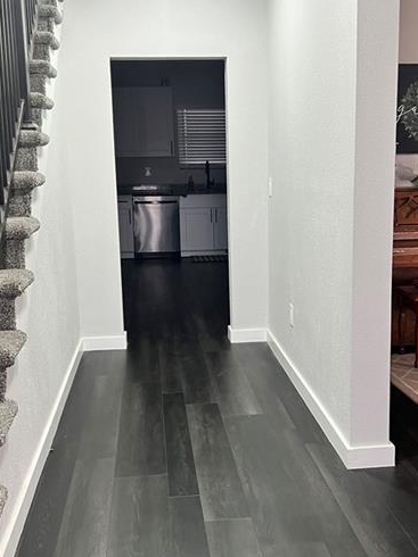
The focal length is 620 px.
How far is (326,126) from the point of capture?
113 inches

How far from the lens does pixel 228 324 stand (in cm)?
514

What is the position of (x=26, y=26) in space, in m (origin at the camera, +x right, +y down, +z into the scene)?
(-0.89, -1.23, 3.04)

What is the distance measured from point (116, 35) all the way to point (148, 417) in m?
2.59

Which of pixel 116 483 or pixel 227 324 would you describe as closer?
pixel 116 483

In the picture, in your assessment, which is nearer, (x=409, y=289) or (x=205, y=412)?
(x=205, y=412)

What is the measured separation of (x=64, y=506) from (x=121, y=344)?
2.17 meters

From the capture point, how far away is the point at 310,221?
3232 millimetres

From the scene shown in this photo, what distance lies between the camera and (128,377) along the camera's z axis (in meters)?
3.92

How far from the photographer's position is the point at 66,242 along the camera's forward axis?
158 inches

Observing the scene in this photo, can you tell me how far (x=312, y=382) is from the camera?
3.30 meters

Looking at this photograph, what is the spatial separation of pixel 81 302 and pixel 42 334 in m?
1.61

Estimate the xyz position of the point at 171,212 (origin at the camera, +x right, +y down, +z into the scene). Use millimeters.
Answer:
(-515, -914, 8533)

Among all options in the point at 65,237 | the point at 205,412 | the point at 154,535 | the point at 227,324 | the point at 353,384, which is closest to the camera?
the point at 154,535

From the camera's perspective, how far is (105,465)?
2.77m

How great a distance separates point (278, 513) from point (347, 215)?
123 cm

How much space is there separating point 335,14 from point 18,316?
6.03 feet

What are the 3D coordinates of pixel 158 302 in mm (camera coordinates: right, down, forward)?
(-478, 234, 5940)

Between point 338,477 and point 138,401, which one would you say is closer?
point 338,477

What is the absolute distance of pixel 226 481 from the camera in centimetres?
260

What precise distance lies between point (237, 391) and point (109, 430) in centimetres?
83

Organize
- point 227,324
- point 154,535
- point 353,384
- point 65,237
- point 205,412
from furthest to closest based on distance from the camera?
point 227,324, point 65,237, point 205,412, point 353,384, point 154,535

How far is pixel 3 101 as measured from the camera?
98.6 inches
